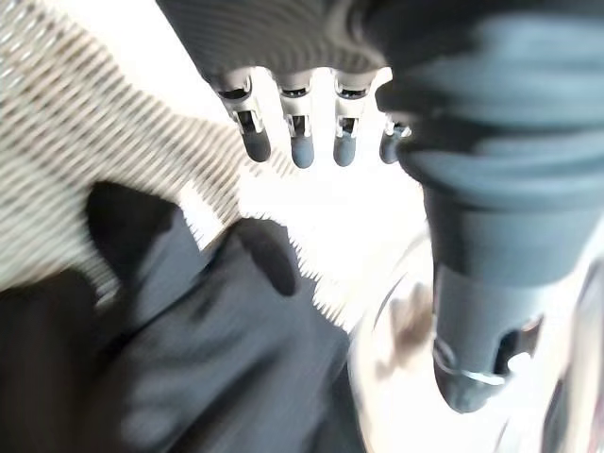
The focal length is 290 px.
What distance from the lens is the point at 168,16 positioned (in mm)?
71

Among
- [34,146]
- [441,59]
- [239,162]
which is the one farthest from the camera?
[239,162]

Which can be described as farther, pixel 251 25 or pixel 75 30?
pixel 75 30

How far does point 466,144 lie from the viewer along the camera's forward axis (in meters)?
0.052

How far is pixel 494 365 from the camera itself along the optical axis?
0.073 meters

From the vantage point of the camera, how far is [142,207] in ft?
0.612

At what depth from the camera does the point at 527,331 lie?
6.7cm

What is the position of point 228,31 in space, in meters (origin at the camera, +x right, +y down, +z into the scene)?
(-0.019, -0.051, 0.071)

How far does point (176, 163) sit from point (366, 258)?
0.166 m

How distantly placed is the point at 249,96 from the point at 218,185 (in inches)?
4.41

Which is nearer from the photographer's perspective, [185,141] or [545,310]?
[545,310]

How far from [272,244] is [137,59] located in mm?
146

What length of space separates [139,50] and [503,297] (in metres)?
0.234

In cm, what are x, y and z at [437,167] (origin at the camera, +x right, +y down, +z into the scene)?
(2.5, -1.5, 5.7)

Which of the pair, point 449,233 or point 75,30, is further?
point 75,30

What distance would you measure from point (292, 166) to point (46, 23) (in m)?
0.169

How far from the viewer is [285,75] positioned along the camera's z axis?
0.096m

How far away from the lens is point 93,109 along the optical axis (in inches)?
7.06

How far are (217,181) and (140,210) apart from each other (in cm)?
5.7

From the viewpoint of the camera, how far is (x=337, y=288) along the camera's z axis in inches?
9.91

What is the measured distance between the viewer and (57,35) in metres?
0.164

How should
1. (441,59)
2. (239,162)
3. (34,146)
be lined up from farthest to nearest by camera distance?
(239,162), (34,146), (441,59)

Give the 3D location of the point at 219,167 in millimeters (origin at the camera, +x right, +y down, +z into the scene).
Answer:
(-67, -57, 220)
